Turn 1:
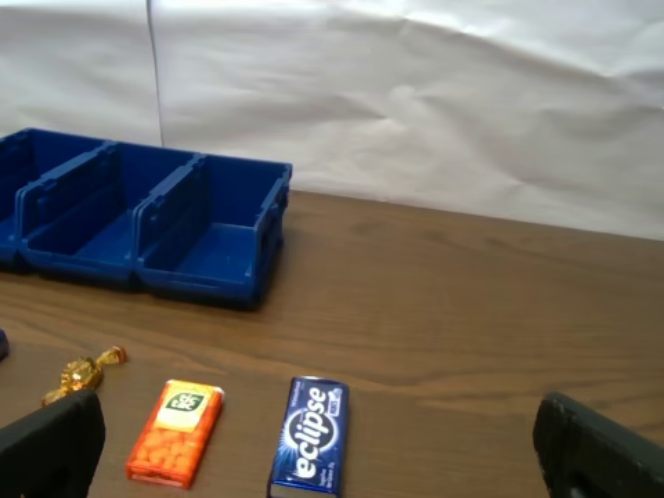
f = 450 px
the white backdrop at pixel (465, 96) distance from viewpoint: 54.3 cm
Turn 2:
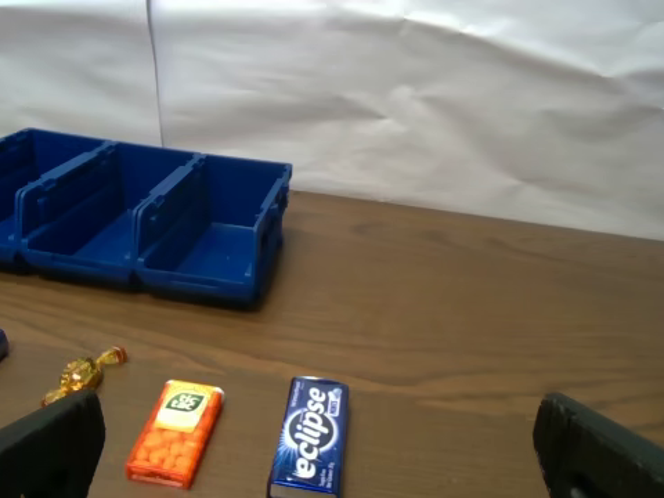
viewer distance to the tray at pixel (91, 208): 44.8 cm
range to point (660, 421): 33.2 cm
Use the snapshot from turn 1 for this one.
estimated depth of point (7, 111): 61.5 cm
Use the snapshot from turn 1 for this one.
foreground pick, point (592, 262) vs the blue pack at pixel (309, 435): The blue pack at pixel (309, 435)
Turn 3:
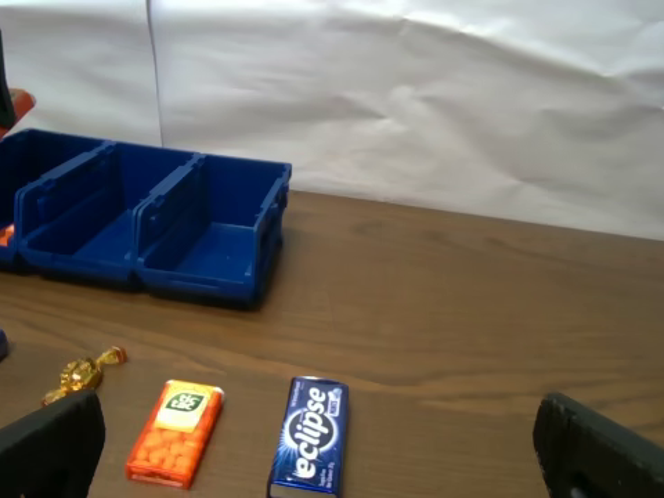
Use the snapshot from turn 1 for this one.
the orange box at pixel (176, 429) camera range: 26.3 cm
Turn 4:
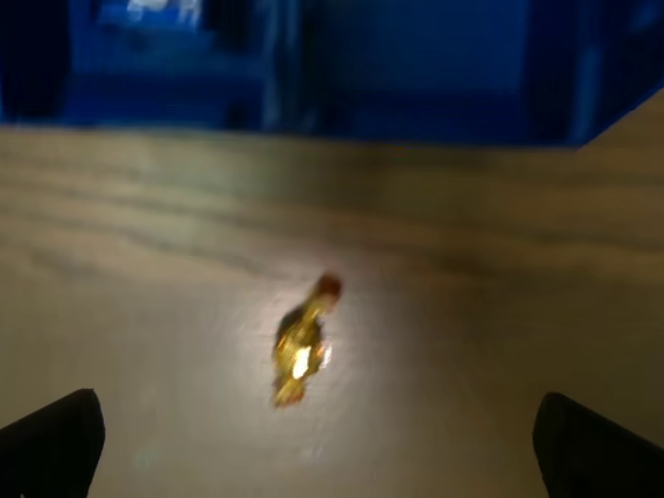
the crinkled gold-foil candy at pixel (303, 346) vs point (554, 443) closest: Point (554, 443)
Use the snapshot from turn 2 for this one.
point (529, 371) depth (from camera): 36.3 cm
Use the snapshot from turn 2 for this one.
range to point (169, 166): 48.9 cm
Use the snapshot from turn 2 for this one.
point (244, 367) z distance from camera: 33.2 cm
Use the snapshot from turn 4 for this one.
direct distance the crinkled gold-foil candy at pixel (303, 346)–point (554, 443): 11.9 cm
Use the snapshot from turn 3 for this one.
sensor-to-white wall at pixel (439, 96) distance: 54.6 cm
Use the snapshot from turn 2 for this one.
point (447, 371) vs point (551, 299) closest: Point (447, 371)
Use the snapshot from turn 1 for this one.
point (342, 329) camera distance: 38.3 cm
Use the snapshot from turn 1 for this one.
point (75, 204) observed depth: 42.0 cm
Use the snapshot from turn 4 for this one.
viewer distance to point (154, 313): 20.2 cm
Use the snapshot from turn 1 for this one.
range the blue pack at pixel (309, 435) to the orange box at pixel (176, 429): 7.9 cm
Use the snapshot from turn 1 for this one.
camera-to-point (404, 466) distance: 27.6 cm
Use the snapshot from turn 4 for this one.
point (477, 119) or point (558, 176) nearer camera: Point (477, 119)
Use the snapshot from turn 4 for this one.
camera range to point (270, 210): 19.7 cm
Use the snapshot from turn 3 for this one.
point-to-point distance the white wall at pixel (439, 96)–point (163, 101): 34.6 cm
